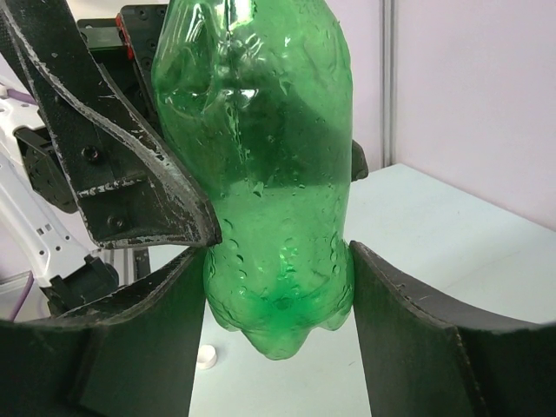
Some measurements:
Question: Someone says the white cap located at [207, 356] is farther from the camera than the green bottle located at [252, 74]. Are they right?
(A) yes (B) no
Answer: A

Question: Would an on-camera flash light the green bottle located at [252, 74] more strongly than the white cap located at [207, 356]?
(A) no (B) yes
Answer: B

